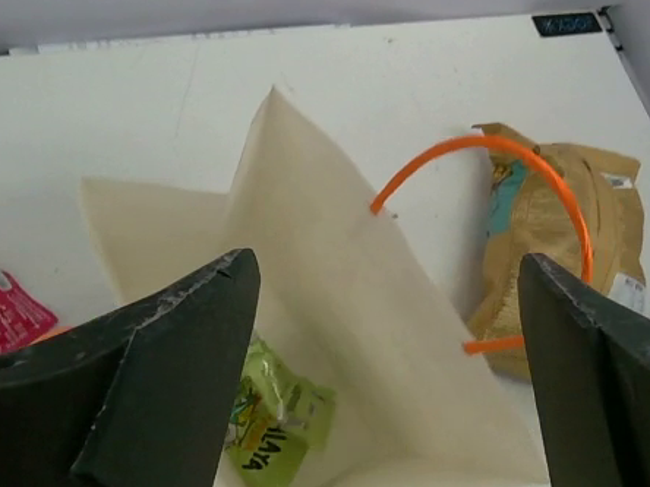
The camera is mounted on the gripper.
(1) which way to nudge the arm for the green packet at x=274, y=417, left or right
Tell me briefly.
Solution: Easy: left.
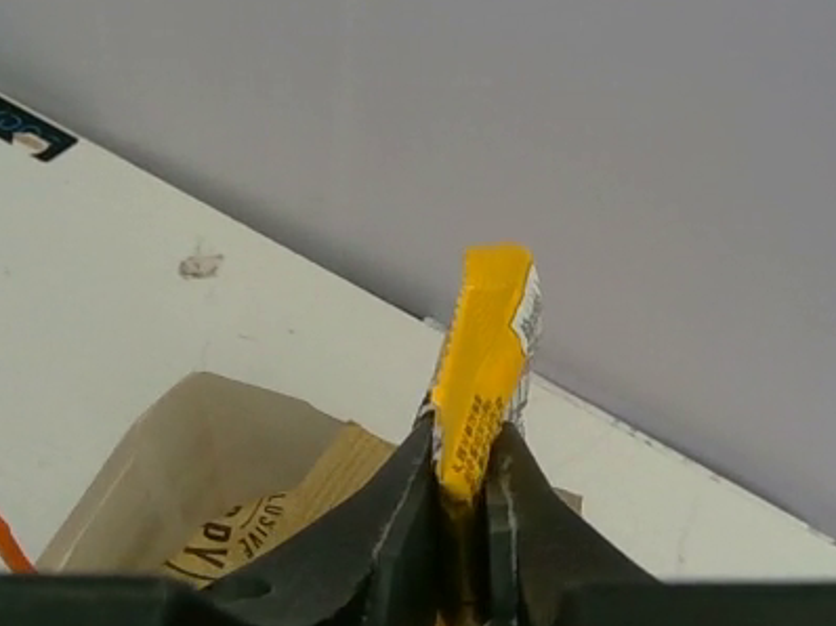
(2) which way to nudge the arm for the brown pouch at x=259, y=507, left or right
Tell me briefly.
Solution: Easy: left.
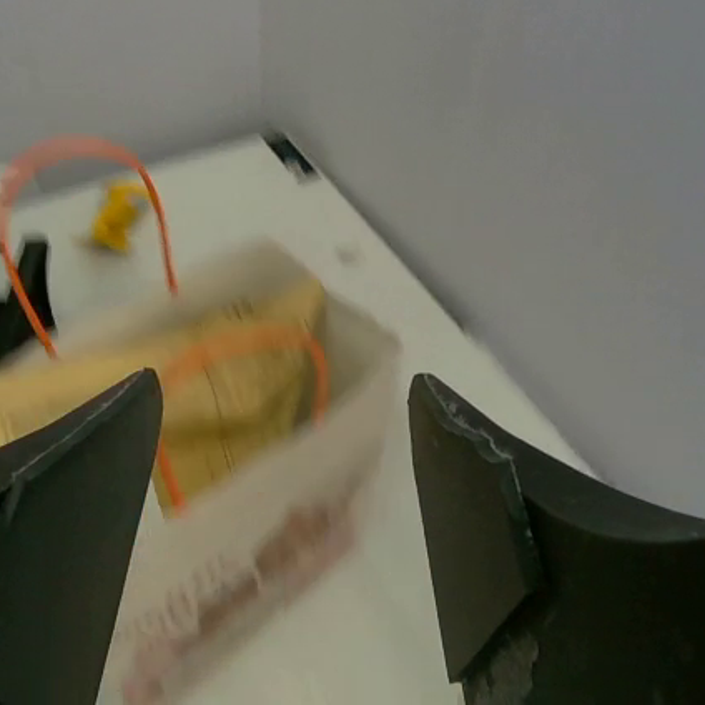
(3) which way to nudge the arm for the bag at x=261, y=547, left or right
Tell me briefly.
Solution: Easy: left.
